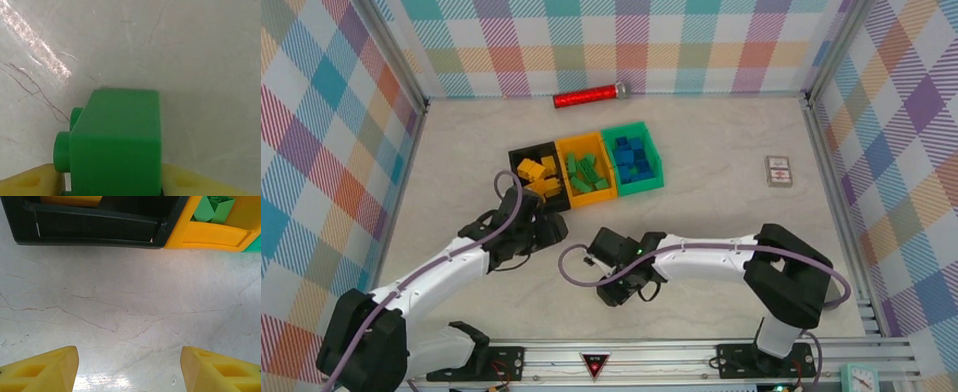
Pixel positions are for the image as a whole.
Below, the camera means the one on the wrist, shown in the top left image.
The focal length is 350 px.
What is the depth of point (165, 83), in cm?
10.0
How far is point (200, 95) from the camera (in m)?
0.099
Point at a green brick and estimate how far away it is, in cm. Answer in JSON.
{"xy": [115, 170], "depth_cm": 7.4}
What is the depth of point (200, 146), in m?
0.102
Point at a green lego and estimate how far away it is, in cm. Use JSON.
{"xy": [115, 138], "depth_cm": 7.3}
